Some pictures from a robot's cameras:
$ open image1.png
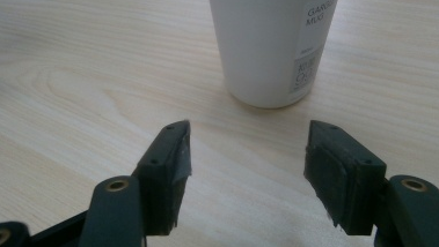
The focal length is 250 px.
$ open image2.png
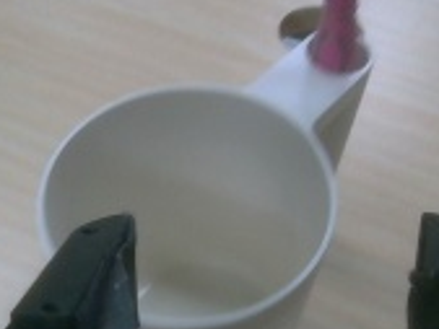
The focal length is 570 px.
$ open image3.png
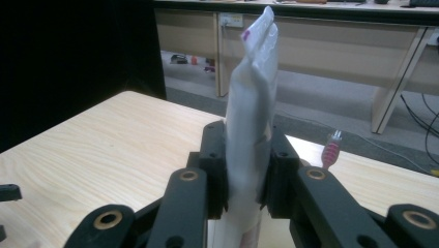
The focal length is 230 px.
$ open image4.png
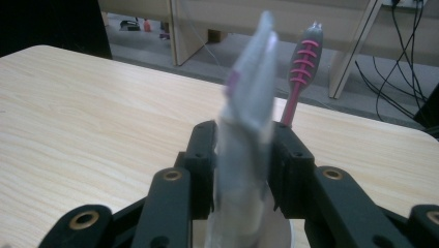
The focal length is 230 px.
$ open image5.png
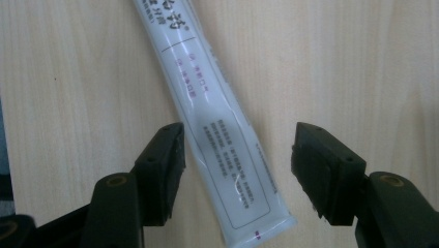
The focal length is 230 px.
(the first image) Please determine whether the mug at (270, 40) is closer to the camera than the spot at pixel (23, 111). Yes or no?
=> Yes
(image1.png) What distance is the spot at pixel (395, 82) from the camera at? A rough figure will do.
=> About 189mm
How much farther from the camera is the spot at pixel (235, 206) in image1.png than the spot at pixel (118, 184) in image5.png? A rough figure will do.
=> 87mm
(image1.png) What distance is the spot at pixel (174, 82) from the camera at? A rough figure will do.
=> About 219mm
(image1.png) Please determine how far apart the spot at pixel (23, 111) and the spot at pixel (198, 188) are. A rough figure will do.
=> About 177mm
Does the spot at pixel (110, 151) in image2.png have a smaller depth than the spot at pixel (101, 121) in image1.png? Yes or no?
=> Yes
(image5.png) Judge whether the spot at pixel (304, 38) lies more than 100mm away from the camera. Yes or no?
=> Yes
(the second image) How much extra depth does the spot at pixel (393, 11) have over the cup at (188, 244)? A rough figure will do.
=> About 131mm
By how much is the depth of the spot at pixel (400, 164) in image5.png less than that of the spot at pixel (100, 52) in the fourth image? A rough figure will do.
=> 1253mm
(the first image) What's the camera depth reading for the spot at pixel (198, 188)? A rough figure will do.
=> About 160mm
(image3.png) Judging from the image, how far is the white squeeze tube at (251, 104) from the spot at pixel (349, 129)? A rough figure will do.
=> About 1708mm
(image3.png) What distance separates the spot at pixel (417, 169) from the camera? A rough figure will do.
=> About 1232mm
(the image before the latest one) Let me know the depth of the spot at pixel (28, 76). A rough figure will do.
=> About 415mm
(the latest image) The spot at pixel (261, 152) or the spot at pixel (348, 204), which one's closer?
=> The spot at pixel (348, 204)
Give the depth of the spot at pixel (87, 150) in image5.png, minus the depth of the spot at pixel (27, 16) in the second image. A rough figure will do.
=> -202mm
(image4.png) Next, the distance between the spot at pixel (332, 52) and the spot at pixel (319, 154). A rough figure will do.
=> About 2110mm
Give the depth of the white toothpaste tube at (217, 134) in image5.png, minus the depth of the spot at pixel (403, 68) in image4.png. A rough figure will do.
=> -1541mm
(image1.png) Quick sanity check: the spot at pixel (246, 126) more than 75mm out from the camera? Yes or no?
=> Yes
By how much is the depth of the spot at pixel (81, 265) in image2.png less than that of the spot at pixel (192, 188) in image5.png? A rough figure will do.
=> 69mm
